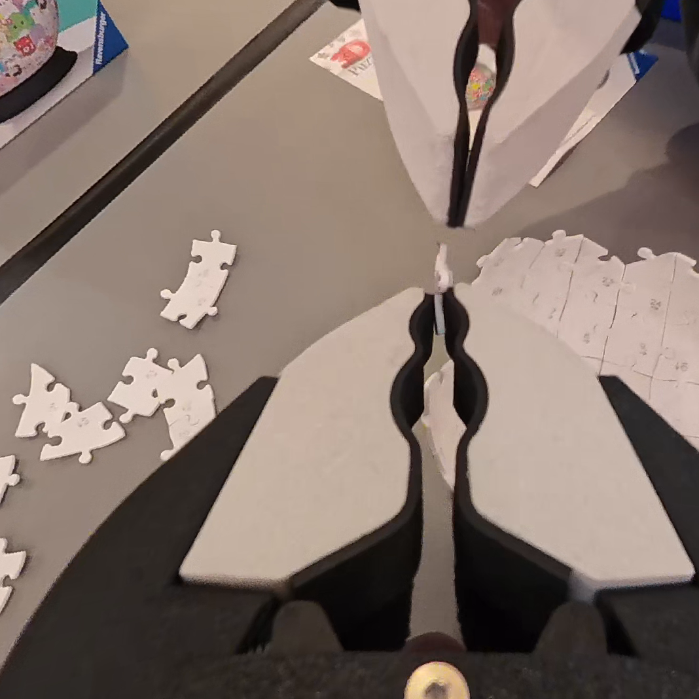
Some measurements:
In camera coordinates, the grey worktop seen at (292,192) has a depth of 0.35 m.
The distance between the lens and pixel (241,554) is 0.07 m.
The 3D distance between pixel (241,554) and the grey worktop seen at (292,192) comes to 0.31 m.
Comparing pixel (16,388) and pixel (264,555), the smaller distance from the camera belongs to pixel (264,555).
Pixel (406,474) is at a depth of 0.08 m.
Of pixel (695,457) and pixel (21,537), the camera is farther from pixel (21,537).
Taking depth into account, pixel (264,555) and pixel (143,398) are 0.26 m apart.
